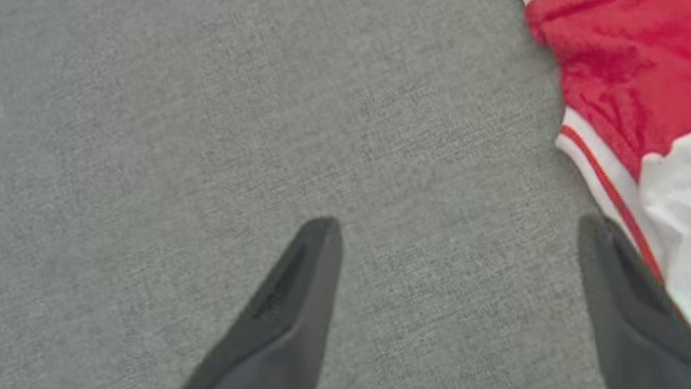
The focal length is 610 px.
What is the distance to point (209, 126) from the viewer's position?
0.25 metres

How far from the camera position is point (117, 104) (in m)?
0.27

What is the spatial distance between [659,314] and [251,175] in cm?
18.4

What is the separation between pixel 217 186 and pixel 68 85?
0.09m

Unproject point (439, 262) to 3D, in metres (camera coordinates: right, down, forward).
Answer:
(0.034, 0.024, 0.211)

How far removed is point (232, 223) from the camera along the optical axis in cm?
23.7

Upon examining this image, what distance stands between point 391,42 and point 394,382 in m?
0.13

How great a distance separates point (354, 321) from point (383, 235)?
0.03m

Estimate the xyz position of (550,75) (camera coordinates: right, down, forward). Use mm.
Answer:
(77, -45, 218)

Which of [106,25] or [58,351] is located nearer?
[58,351]

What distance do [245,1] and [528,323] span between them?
0.18 m

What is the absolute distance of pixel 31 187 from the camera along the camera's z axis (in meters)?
0.27

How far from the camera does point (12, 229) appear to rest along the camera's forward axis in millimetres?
266

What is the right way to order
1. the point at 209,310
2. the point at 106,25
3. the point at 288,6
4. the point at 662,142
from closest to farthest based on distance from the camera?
the point at 662,142 < the point at 209,310 < the point at 288,6 < the point at 106,25

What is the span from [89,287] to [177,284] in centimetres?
3.7

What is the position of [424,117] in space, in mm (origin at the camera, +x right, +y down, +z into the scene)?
(31, -30, 227)

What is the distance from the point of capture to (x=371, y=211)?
22.2 cm

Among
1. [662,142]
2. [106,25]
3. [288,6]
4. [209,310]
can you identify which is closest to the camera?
[662,142]

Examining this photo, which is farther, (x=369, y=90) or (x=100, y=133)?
(x=100, y=133)

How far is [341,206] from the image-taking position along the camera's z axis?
8.91 inches

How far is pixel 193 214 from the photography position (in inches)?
9.54

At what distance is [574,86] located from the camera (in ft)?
0.68
